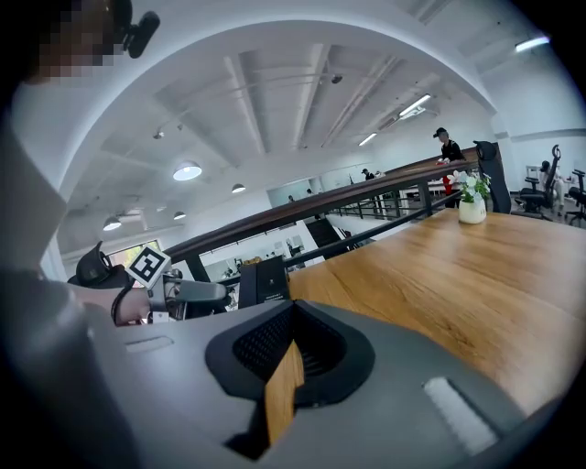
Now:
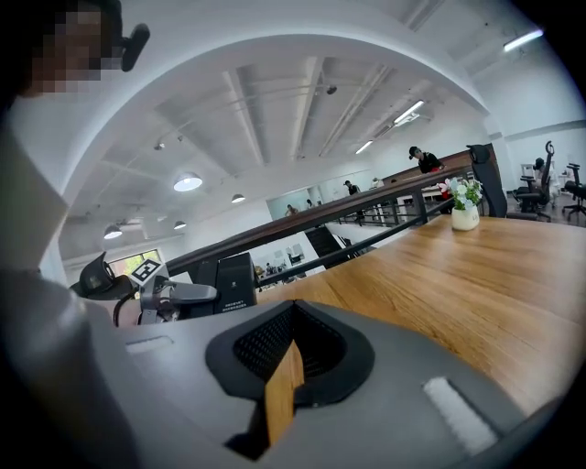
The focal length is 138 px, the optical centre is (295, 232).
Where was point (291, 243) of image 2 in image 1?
[291, 234]
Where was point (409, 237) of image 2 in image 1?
[415, 229]
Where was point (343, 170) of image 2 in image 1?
[346, 162]
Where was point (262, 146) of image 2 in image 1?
[263, 135]
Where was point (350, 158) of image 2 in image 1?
[353, 149]
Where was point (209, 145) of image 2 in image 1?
[209, 133]
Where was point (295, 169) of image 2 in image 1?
[296, 159]
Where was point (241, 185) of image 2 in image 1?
[241, 175]
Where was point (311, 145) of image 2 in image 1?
[314, 135]
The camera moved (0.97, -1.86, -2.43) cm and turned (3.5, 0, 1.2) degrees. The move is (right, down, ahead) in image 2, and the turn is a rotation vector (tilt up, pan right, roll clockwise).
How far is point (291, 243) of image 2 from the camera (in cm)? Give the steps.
Same point in image 1: (291, 234)
Lens distortion: small
Without the rotation = (291, 234) rotated by (-3.5, 0, -1.2) degrees = (291, 243)
Disparity in x = 291 - 291 = 0 px, too small to triangulate
Depth: about 607.9 cm
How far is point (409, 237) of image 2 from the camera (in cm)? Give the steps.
Same point in image 1: (415, 229)
Lens distortion: too large to triangulate
Depth: about 48.3 cm
